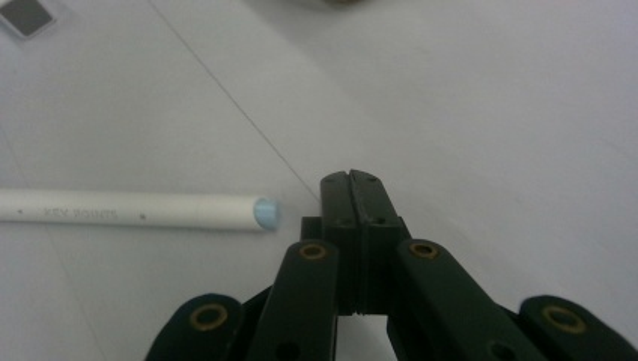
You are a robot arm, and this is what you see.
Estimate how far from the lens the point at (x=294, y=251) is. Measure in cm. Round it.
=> 7 centimetres
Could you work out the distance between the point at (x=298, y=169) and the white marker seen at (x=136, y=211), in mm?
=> 64 millimetres
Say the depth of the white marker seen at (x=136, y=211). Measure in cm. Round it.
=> 12 centimetres
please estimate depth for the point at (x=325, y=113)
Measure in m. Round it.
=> 0.15 metres
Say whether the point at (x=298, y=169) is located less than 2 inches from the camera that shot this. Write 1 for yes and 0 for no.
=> 0
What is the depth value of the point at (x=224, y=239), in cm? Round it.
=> 13 centimetres
